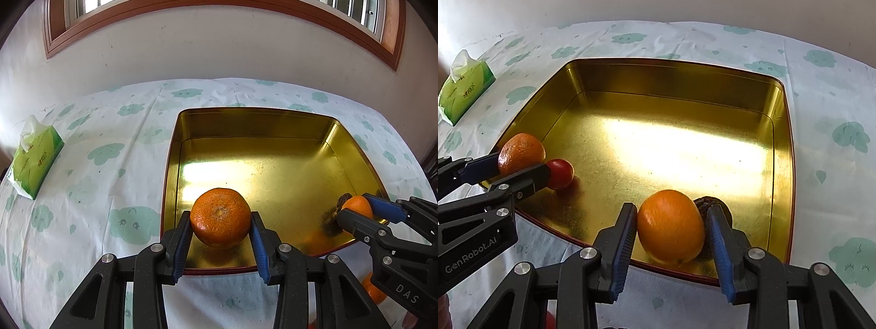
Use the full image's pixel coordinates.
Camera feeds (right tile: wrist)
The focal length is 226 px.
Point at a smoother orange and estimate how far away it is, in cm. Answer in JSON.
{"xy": [670, 226], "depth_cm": 10.1}
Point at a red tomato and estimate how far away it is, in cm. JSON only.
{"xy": [559, 174], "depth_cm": 17.1}
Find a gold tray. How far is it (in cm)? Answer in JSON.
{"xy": [672, 76], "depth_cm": 21.7}
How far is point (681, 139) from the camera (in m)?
0.214
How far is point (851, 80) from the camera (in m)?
0.270
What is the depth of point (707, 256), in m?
0.145
